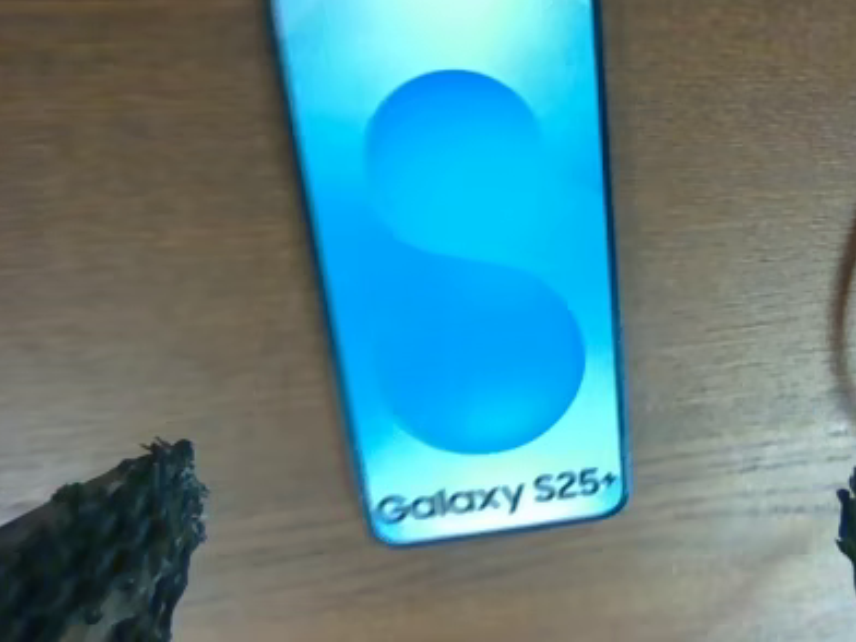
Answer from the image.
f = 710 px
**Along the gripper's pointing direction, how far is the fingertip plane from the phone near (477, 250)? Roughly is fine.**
That'd be 9 cm.

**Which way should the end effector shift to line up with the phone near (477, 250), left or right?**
That's left.

